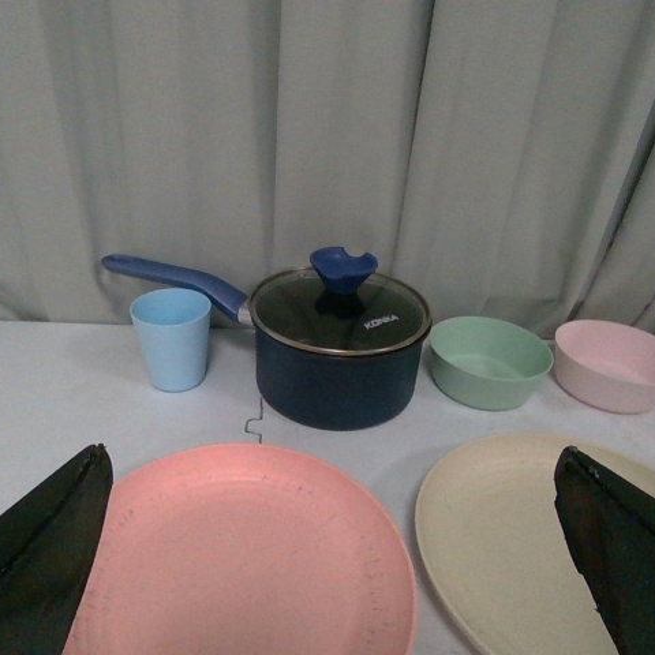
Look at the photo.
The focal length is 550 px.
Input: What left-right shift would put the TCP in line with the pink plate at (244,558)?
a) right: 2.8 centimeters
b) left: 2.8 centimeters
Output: b
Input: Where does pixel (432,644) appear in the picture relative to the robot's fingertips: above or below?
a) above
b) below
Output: b
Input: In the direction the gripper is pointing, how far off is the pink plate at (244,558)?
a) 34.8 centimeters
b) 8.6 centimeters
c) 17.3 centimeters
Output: c
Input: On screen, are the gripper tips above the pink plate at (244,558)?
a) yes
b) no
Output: a
